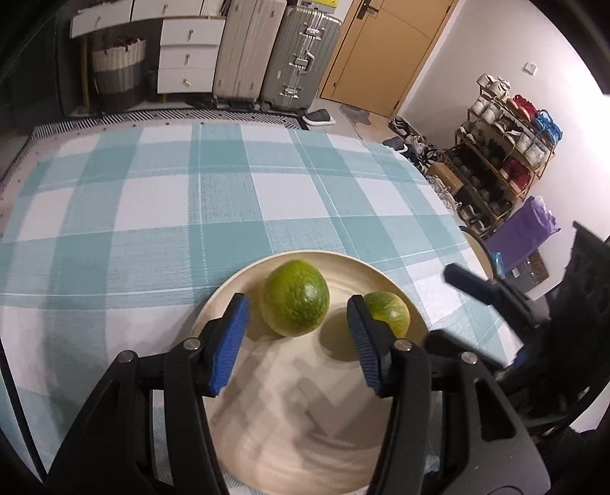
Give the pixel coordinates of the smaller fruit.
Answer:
[388,310]

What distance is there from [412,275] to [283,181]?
0.619 feet

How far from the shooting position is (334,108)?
1.732 metres

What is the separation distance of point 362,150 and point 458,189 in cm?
130.8

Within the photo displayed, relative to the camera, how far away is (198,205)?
21.6 centimetres

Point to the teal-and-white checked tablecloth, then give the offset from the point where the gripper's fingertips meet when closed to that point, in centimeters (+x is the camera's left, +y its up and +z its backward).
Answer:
(152, 198), offset (14.9, 7.5, -7.2)

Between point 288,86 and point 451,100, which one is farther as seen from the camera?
point 451,100

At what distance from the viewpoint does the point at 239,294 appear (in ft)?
0.392

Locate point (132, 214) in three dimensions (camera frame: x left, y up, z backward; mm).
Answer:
(162, 23, -185)

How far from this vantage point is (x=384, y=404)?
0.493ft

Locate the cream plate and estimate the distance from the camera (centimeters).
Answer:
(236,284), 15.8 centimeters

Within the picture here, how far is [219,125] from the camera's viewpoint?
1.018 feet

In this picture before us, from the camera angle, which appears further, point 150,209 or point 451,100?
point 451,100

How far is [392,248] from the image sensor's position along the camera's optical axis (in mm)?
265

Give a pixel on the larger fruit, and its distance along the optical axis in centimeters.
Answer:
[295,299], 13.8 centimeters

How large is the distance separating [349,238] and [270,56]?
4.384 ft

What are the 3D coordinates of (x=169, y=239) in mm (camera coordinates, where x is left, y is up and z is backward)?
(115, -1, -186)

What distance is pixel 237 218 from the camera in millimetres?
222

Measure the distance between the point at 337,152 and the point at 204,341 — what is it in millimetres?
343

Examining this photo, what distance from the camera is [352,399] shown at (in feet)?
0.487

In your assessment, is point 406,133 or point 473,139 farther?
point 406,133
